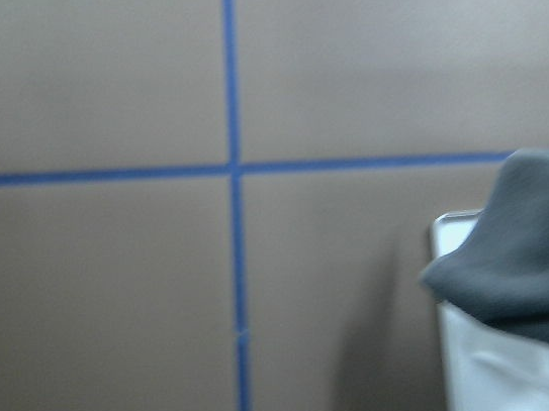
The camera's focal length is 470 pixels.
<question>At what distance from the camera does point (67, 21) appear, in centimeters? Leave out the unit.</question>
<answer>38.8</answer>
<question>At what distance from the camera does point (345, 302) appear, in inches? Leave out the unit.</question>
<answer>15.4</answer>
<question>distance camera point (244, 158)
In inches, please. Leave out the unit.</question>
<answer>15.5</answer>
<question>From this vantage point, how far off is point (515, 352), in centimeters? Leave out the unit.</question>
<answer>40.2</answer>
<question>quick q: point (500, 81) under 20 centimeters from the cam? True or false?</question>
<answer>false</answer>
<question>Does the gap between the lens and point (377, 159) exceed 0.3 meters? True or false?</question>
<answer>true</answer>
